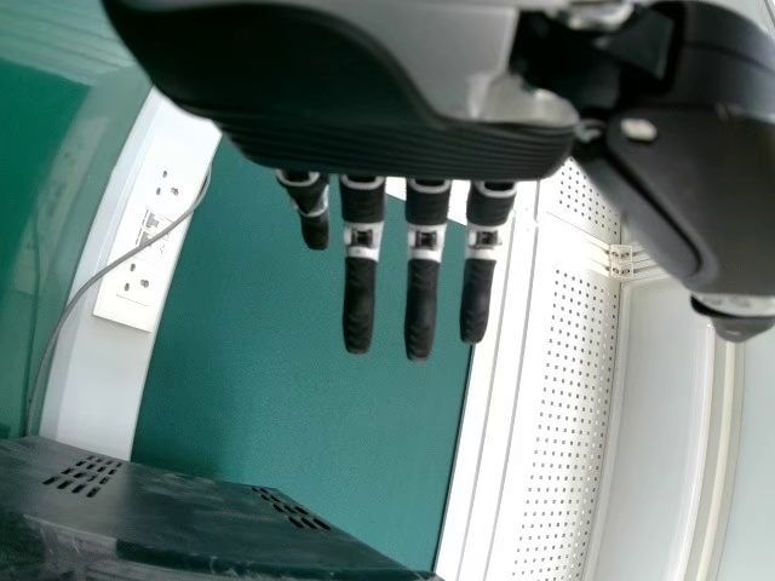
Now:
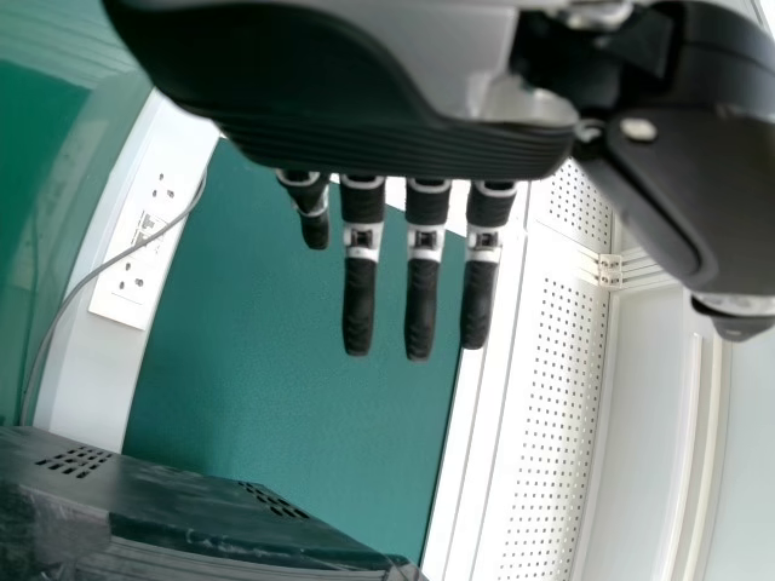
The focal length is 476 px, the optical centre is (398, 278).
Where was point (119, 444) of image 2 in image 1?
[128, 450]
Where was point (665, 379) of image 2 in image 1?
[678, 371]
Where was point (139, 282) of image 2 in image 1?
[145, 283]
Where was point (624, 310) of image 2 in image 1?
[635, 301]
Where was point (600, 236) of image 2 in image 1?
[610, 226]
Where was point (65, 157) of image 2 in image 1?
[65, 157]
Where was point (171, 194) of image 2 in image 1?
[175, 191]
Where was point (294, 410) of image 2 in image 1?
[306, 410]
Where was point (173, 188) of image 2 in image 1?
[177, 185]
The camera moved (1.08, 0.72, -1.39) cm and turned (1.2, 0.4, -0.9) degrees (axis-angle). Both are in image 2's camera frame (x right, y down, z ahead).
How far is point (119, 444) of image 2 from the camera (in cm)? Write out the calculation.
Match in image 1: (128, 450)
Lens distortion: too large to triangulate
Depth ≈ 46.6 cm
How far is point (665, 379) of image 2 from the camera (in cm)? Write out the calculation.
Match in image 1: (678, 371)
Lens distortion: too large to triangulate
Depth ≈ 76.8 cm
